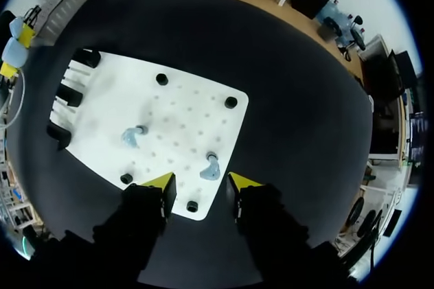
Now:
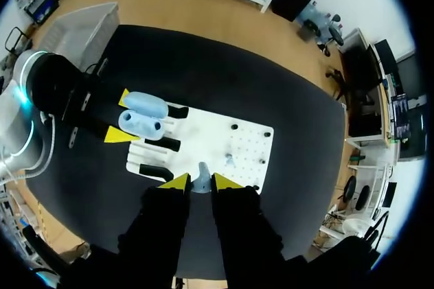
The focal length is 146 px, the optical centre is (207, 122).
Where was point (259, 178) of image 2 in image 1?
[203, 188]
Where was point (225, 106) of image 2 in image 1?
[162, 51]
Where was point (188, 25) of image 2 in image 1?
hidden
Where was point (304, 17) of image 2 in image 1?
[325, 15]
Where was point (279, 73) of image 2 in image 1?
[271, 22]
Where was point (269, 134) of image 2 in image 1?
[235, 102]
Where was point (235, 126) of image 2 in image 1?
[162, 77]
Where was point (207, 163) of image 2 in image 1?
[112, 136]
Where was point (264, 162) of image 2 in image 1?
[216, 157]
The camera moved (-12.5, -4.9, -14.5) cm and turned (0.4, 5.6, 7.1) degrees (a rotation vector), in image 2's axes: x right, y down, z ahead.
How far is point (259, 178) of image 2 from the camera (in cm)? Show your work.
In image 1: (203, 188)
Lens distortion: too large to triangulate
Depth ≈ 29.3 cm
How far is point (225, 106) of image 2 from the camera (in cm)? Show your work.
In image 1: (162, 51)
Lens distortion: too large to triangulate
Depth ≈ 30.8 cm
